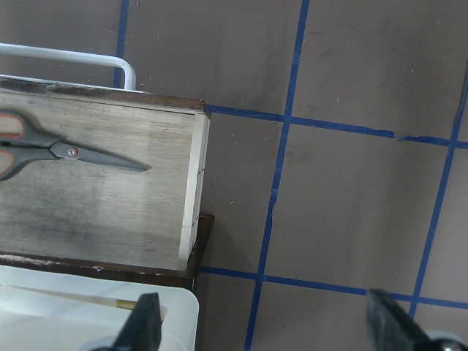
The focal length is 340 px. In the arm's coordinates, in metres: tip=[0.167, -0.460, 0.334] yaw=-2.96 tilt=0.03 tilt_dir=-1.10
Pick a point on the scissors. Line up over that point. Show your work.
Scissors: pixel (26, 146)
Going straight down, the gripper lands at: (248, 199)
Error right in the picture ≈ -0.238 m
Error up in the picture ≈ 0.081 m
Picture right, in the arm's axes = (cos(yaw), sin(yaw)) = (cos(-2.96), sin(-2.96)) = (-0.984, -0.181)
Picture up, in the arm's axes = (-sin(yaw), cos(yaw)) = (0.181, -0.984)
Move = error right × picture right + error up × picture up = -0.238 × (-0.984, -0.181) + 0.081 × (0.181, -0.984) = (0.249, -0.037) m
Goal = tip + move = (0.167, -0.460) + (0.249, -0.037) = (0.416, -0.497) m
Length of the move = √(0.249² + (-0.037)²) = 0.252 m
Already lined up (within 0.02 m)? 0.252 ≥ 0.02, so no
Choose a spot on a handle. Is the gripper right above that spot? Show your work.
Handle: pixel (30, 51)
Going straight down, the gripper lands at: (248, 199)
Error right in the picture ≈ -0.214 m
Error up in the picture ≈ 0.175 m
Picture right, in the arm's axes = (cos(yaw), sin(yaw)) = (cos(-2.96), sin(-2.96)) = (-0.984, -0.181)
Picture up, in the arm's axes = (-sin(yaw), cos(yaw)) = (0.181, -0.984)
Move = error right × picture right + error up × picture up = -0.214 × (-0.984, -0.181) + 0.175 × (0.181, -0.984) = (0.242, -0.133) m
Goal = tip + move = (0.167, -0.460) + (0.242, -0.133) = (0.409, -0.593) m
Length of the move = √(0.242² + (-0.133)²) = 0.276 m
Lined up (within 0.02 m)? 0.276 ≥ 0.02, so no
